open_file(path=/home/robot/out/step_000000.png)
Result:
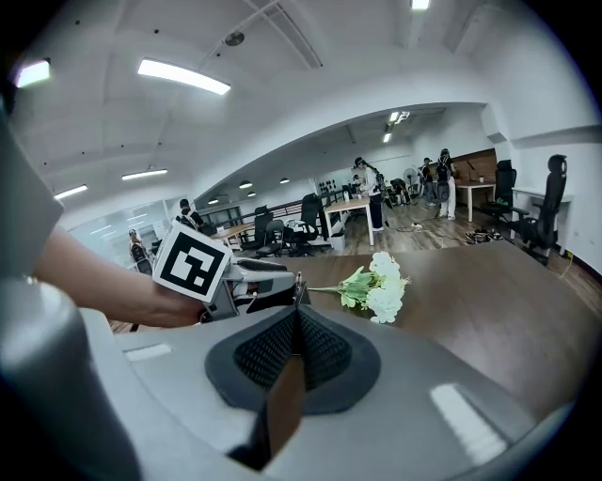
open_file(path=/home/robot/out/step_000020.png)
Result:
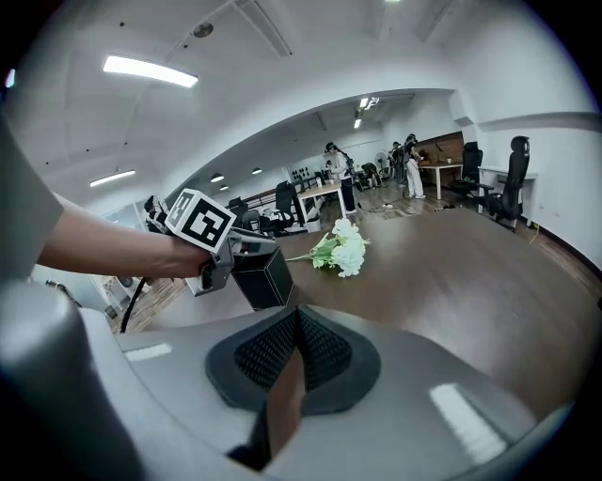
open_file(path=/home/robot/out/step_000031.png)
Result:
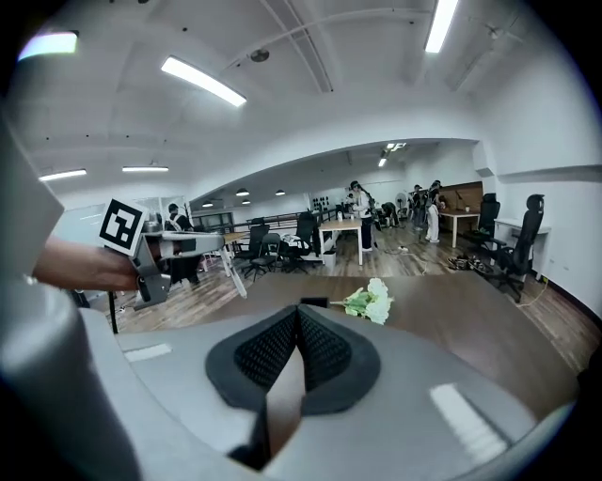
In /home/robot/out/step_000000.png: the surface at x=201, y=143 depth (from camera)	11.1 feet
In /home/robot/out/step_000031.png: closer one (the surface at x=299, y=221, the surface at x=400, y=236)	the surface at x=299, y=221
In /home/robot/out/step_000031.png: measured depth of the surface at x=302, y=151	8.2 feet
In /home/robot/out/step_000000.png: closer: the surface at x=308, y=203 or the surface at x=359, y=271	the surface at x=359, y=271
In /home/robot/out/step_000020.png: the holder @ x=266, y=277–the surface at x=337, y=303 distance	0.5 feet
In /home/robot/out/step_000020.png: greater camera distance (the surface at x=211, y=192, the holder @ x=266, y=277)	the surface at x=211, y=192
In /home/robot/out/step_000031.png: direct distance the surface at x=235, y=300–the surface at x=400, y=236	14.7 feet
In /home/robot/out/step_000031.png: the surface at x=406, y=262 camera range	7.0 feet
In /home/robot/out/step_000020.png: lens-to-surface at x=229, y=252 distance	0.7 feet
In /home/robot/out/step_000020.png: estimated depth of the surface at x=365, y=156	15.7 feet
